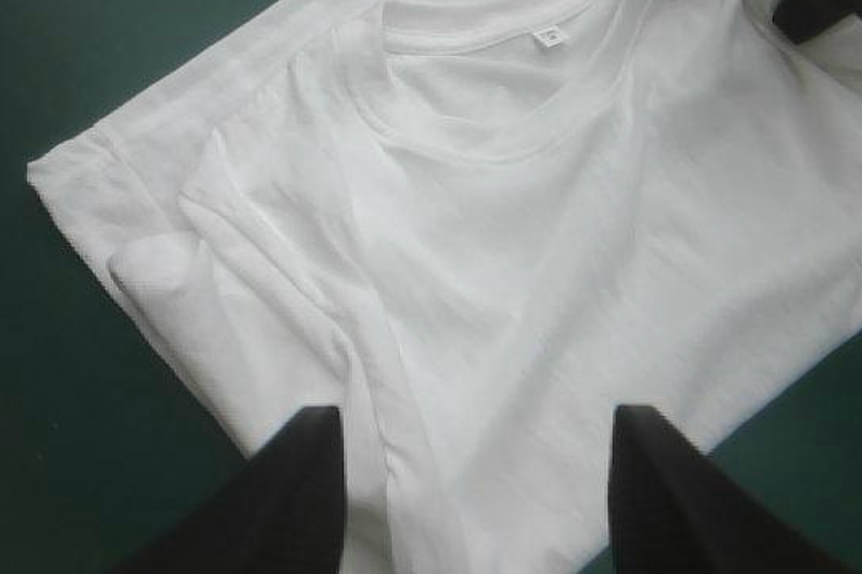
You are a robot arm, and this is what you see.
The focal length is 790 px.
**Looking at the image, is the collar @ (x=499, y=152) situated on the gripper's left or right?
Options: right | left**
right

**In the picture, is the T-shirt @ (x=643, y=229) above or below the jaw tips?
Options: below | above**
above

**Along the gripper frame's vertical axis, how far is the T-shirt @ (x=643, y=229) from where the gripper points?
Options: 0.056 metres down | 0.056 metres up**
0.056 metres down

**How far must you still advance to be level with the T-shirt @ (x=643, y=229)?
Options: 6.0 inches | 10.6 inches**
10.6 inches

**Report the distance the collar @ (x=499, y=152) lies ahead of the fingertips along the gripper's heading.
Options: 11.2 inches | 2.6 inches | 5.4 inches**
11.2 inches

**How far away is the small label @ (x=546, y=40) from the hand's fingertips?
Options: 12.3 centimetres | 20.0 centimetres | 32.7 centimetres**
32.7 centimetres

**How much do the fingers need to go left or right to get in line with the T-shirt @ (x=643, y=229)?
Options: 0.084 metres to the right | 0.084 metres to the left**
0.084 metres to the right

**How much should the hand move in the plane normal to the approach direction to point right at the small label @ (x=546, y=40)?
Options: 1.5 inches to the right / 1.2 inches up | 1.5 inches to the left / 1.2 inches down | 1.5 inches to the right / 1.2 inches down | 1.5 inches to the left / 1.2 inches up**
1.5 inches to the right / 1.2 inches up

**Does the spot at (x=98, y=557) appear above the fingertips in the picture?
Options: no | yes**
no

